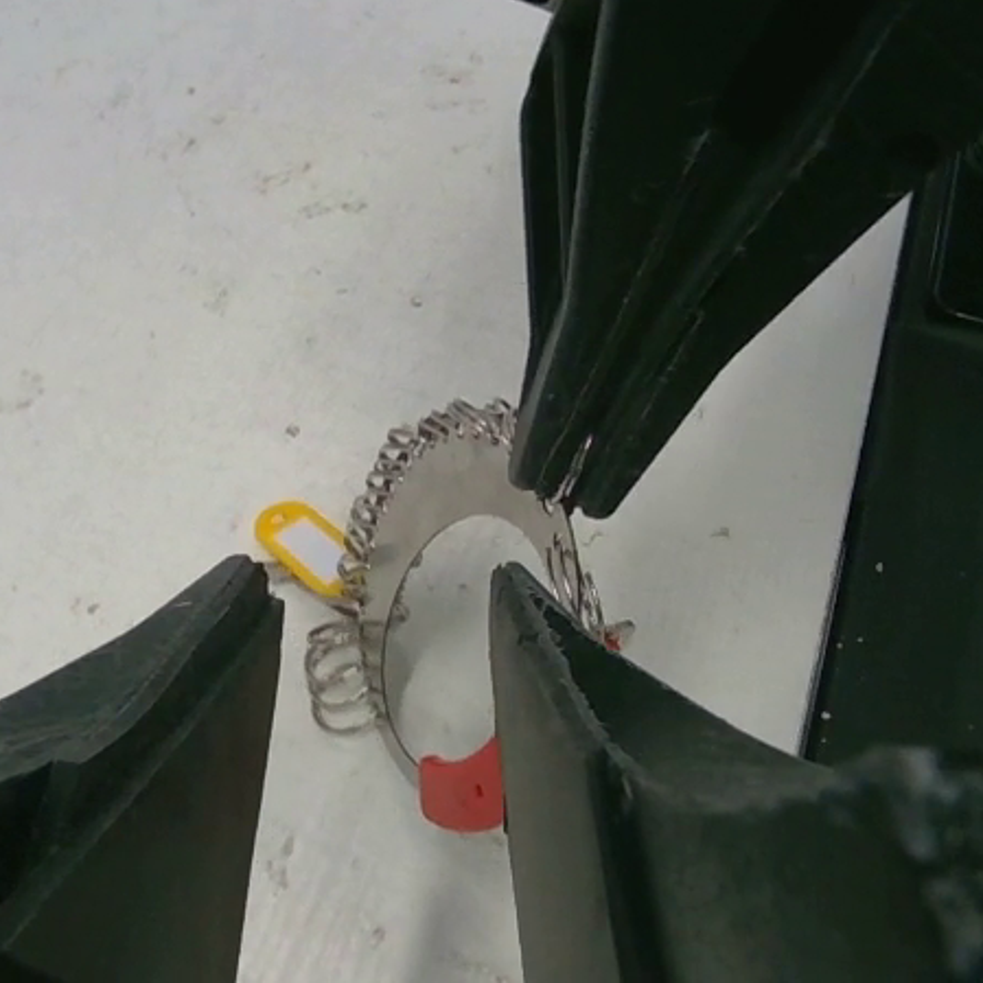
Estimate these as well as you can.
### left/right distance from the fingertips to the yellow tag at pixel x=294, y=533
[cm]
Left: 3.5 cm.

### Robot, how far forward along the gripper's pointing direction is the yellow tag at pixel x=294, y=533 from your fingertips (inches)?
4.2 in.

